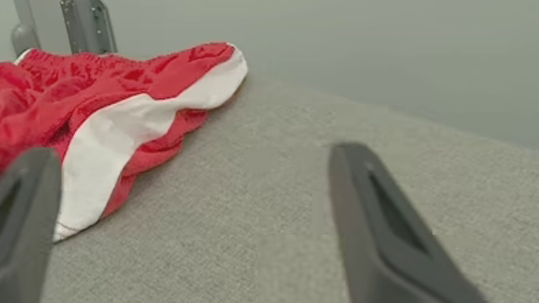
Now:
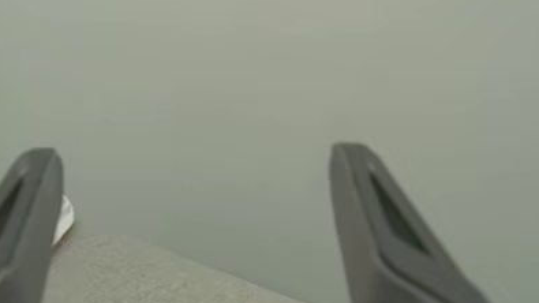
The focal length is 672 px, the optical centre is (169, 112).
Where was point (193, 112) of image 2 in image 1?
out of view
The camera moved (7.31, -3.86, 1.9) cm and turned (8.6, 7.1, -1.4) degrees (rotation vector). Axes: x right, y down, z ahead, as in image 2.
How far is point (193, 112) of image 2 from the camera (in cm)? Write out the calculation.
Same point in image 1: out of view, so can't triangulate
Estimated depth ≈ 78.5 cm
